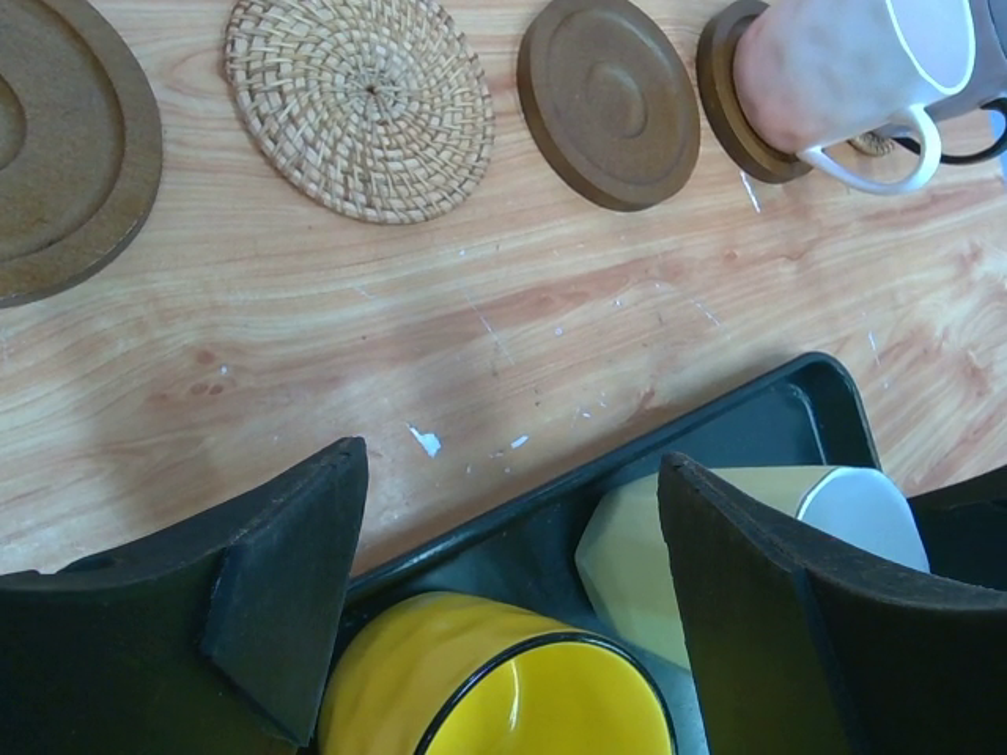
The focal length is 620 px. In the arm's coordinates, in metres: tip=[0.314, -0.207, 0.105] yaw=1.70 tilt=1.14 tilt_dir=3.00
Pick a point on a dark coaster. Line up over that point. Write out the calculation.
Dark coaster: pixel (47, 143)
Where the gripper would land: (384, 472)
Offset right in the image ≈ -0.114 m
Offset up in the image ≈ 0.090 m
Image right, in the arm's axes = (cos(yaw), sin(yaw)) = (cos(1.70), sin(1.70)) = (-0.129, 0.992)
Image up, in the arm's axes = (-sin(yaw), cos(yaw)) = (-0.992, -0.129)
Move = offset right * image right + offset up * image up = -0.114 * (-0.129, 0.992) + 0.090 * (-0.992, -0.129) = (-0.075, -0.125) m
Goal = tip + move = (0.314, -0.207) + (-0.075, -0.125) = (0.239, -0.332) m
Length of the move = sqrt((-0.075)^2 + (-0.125)^2) = 0.146 m
Lined up to begin with (within 0.02 m)? 0.146 >= 0.02, so no
